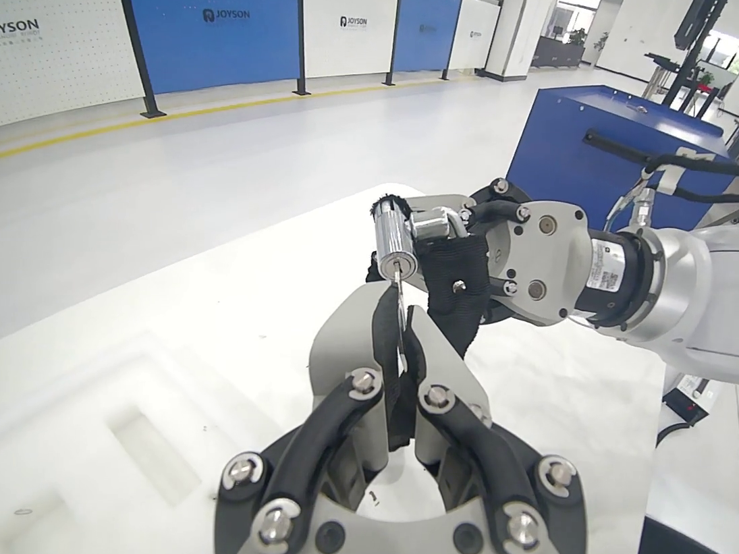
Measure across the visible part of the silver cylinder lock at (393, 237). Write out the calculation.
True size ≈ 1.7 cm
Endpoints: (376, 239), (413, 235)
Apparent size = √((413 − 376)² + (239 − 235)²) = 37 px
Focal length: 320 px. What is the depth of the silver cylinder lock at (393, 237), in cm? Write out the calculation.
Distance = focal length × true size / apparent size = 320 × 1.7 / 37 = 14.7 cm
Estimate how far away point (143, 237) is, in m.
1.395
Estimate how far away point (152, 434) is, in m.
0.242
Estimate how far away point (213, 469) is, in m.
0.233
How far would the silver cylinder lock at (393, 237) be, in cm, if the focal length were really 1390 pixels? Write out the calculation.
Distance = focal length × true size / apparent size = 1390 × 1.7 / 37 = 63.9 cm
